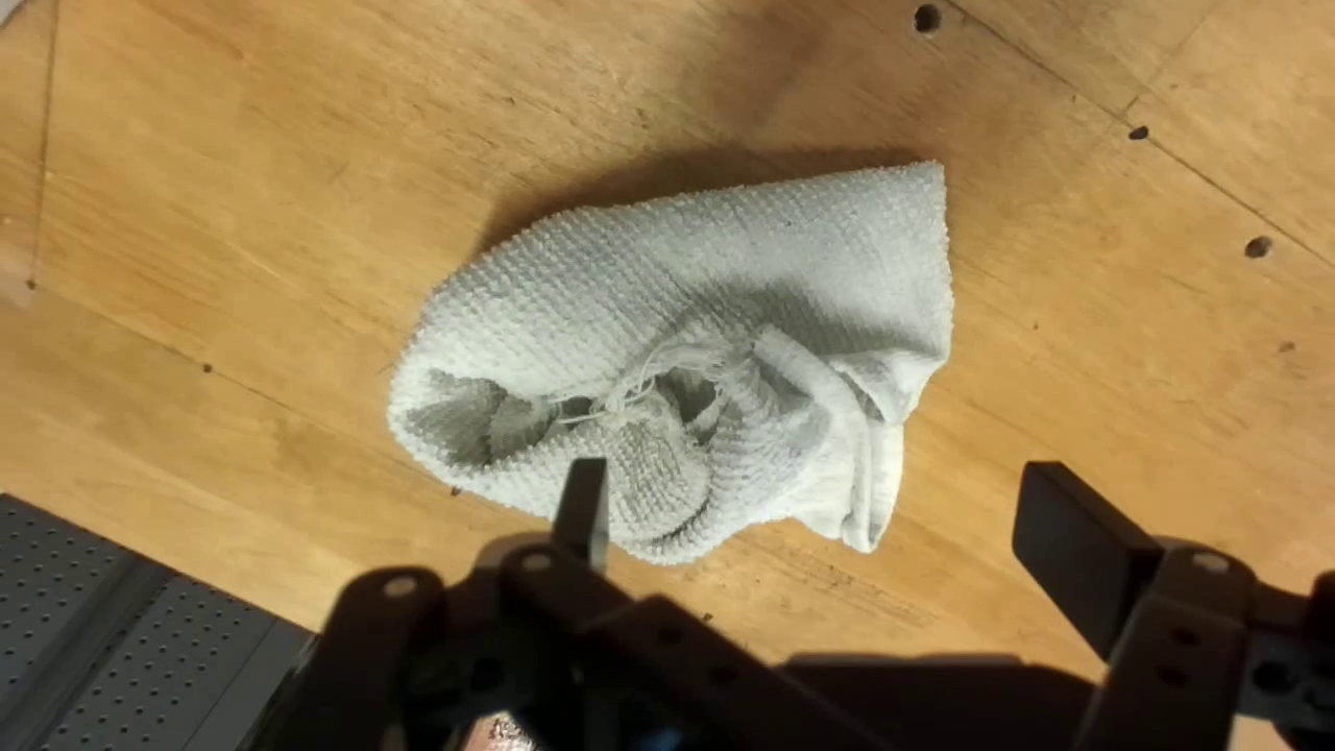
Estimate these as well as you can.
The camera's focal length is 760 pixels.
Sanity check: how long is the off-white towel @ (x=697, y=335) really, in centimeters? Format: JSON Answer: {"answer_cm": 21.2}
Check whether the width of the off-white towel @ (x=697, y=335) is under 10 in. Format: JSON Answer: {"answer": true}
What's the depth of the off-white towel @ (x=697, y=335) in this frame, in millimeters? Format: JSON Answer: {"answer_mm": 276}
